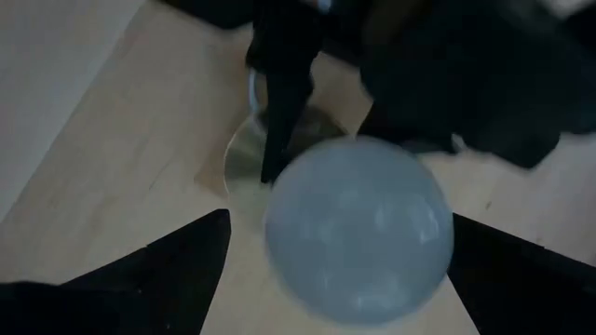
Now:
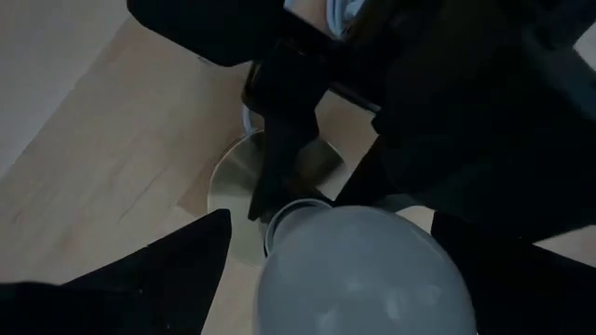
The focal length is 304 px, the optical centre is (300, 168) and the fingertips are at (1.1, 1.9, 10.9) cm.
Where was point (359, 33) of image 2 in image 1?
out of view
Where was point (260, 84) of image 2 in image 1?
[262, 45]
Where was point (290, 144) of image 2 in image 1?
[291, 101]
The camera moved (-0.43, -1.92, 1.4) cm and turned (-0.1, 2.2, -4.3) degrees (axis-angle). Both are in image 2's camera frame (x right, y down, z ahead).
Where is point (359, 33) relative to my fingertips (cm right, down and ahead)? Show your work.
In image 1: out of view, so can't triangulate
Estimated depth ≈ 10.4 cm
Right of the camera = (x − centre x) × depth / focal length = (359 − 300) × 10.4 / 304 = 2.0 cm
Down from the camera = (y − centre y) × depth / focal length = (33 − 168) × 10.4 / 304 = -4.6 cm
From the fingertips = (right, down, depth) − fingertips = (2.0, -4.6, 10.4) − (1.1, 1.9, 10.9) = (0.9, -6.5, -0.5) cm
Between the fingers? no
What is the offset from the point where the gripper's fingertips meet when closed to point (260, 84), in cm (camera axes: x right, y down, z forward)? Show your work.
In image 1: (262, 45)
Lens distortion: small
Corrected for the turn = (262, 45) rotated by (0.1, -2.2, 4.3) degrees = (259, 41)
Parallax in y = 41 − 84 = -43 px
Pixels from centre = 41 − 168 = -127 px
Depth = (focal length × move down − pixels from centre × move ahead) / parallax = (304 × (-1.92) − (-127) × 1.4) / (-43) = (-583.68 − (-177.8)) / (-43) = -405.88 / (-43) = 9.4 cm
Right of the camera = (x − centre x) × depth / focal length = (260 − 300) × 9.4 / 304 = -1.2 cm
Down from the camera = (y − centre y) × depth / focal length = (84 − 168) × 9.4 / 304 = -2.6 cm
From the fingertips = (right, down, depth) − fingertips = (-1.2, -2.6, 9.4) − (1.1, 1.9, 10.9) = (-2.3, -4.5, -1.5) cm
Between the fingers? no
